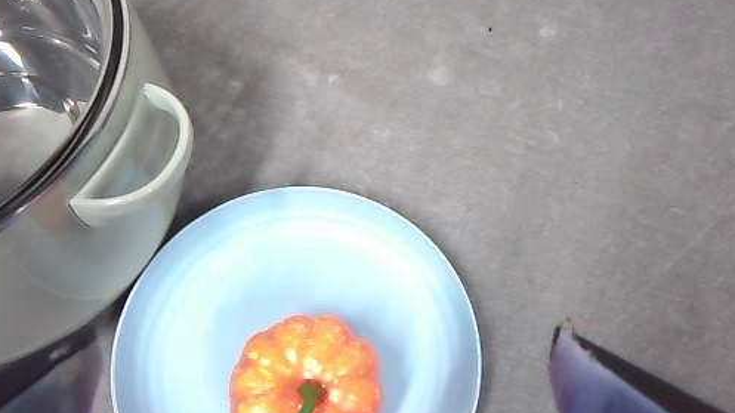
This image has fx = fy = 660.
Input: how much to nudge the hand left or right for the blue plate at <212, 290>
Output: left by 6.8 centimeters
Input: You're trying to reach the steamer at <65, 261>. Move left or right?
Output: left
Input: From the wrist cam's point of view, where is the pumpkin at <305, 393> relative to the gripper's aim, horizontally and vertically?
Output: left by 1.0 centimeters; down by 12.2 centimeters
Input: Estimate how much forward motion is left before the fingertips come level with the blue plate at <212, 290>.
Output: 24.1 centimeters
